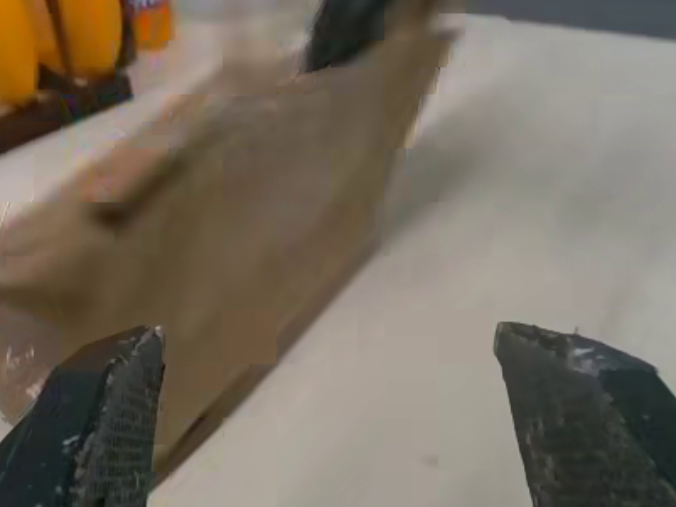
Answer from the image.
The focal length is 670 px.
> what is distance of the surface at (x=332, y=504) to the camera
21.6 centimetres.
